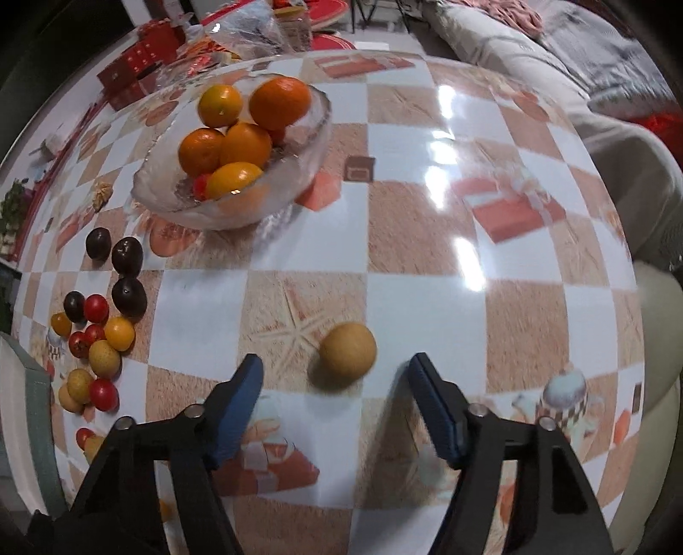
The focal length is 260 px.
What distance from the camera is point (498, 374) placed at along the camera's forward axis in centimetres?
11.6

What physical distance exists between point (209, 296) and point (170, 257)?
48mm

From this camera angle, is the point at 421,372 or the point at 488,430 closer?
the point at 488,430

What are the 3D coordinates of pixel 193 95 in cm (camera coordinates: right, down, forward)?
(-16.6, -22.9, 20.8)

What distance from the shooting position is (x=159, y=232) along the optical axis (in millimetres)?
160

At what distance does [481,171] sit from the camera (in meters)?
0.154

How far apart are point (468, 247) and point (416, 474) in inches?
5.04

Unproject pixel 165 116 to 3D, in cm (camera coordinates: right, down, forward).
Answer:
(-19.8, -20.5, 20.7)

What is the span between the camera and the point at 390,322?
130 millimetres

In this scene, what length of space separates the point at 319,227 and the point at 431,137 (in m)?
0.117

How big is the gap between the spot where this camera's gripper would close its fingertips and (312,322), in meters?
0.025

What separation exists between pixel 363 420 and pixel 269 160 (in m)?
0.166

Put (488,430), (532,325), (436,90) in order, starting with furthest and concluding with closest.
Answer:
(436,90)
(532,325)
(488,430)

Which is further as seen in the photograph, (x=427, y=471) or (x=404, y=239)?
(x=404, y=239)

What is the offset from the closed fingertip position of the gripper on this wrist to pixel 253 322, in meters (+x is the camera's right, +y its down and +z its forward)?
(-0.045, -0.020, 0.006)

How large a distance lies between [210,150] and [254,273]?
9.0 centimetres

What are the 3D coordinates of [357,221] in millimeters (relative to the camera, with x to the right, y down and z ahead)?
(13, -41, 148)

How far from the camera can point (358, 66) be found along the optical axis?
0.629 feet

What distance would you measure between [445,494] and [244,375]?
120 millimetres

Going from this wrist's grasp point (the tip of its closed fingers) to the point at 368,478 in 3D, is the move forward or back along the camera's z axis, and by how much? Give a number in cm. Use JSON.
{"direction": "back", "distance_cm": 2.2}

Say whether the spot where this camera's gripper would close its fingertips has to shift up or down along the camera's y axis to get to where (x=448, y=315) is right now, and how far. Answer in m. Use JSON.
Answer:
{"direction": "up", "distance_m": 0.024}

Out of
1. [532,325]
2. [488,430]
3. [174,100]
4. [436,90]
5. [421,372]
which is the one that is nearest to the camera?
[488,430]

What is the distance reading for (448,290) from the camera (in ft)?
0.433

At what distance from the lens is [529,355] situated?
0.117m

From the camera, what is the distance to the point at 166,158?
13.7 cm

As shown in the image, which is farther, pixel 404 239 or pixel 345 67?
pixel 345 67

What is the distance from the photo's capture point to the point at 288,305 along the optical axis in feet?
0.448
